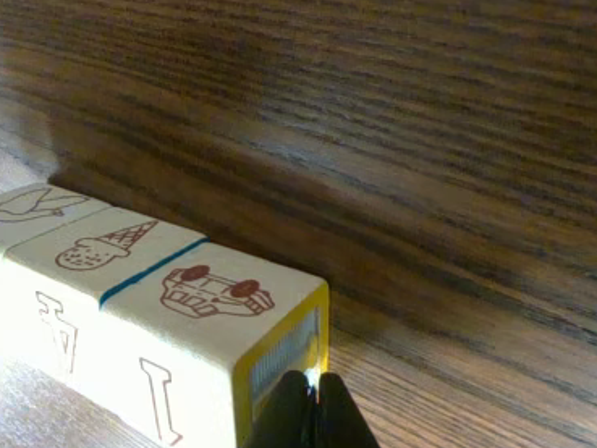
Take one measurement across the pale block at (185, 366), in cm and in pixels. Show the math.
Physical size ~ 4.2 cm
Edge pixels: (128, 423), (286, 268)
Size in the image = sqrt((286 - 128)**2 + (423 - 268)**2) = 221 px
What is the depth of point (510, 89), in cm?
7.4
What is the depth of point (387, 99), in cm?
8.4
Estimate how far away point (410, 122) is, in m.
0.083
